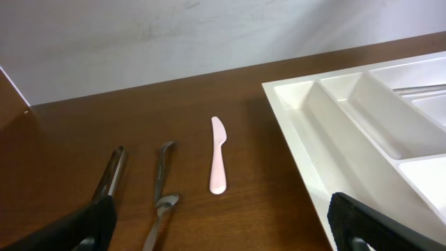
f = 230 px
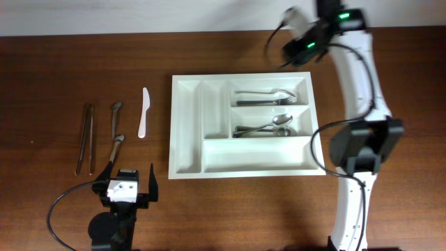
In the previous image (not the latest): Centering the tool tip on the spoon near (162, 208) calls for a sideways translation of 7.8 centimeters to the left.
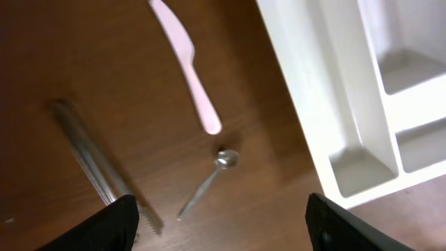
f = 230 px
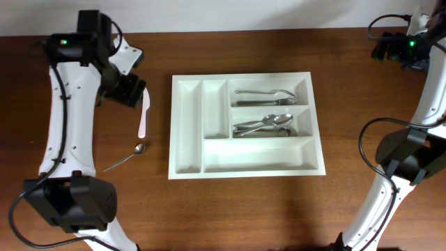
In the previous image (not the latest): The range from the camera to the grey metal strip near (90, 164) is 31.1 centimeters.
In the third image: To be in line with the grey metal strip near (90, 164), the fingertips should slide 18.4 centimeters to the left.
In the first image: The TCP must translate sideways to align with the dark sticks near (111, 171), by 17.6 centimeters to the left.
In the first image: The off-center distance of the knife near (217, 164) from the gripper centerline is 0.9 centimeters to the left.
